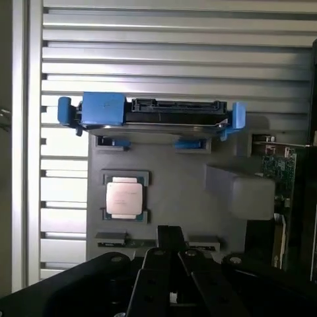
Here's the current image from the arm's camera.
The camera is separated from the grey fixture seen at (200, 218) by 0.317 m.
The direct distance between the cpu seen at (125, 199) and pixel (221, 289) works out to 0.230 m.
The camera sees pixel (166, 162) at a depth of 0.314 m.
A straight line from the grey fixture seen at (200, 218) to pixel (23, 270) would be 0.236 m long.
From where the picture was taken, the cpu seen at (125, 199) is about 0.302 m away.
